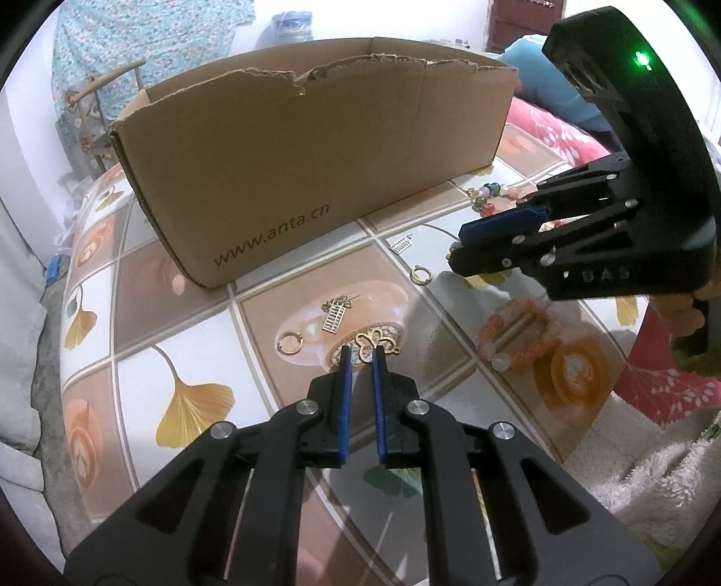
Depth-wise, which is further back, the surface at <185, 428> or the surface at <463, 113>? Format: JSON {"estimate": "surface at <463, 113>"}
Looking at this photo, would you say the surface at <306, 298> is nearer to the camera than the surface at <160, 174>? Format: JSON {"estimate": false}
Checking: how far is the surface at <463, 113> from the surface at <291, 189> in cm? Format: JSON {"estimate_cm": 14}
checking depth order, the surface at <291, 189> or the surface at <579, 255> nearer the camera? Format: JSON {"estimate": "surface at <579, 255>"}
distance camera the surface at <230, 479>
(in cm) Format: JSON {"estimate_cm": 5}
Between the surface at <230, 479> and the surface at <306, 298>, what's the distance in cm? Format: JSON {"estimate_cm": 11}
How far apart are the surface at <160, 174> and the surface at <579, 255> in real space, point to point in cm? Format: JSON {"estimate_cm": 17}
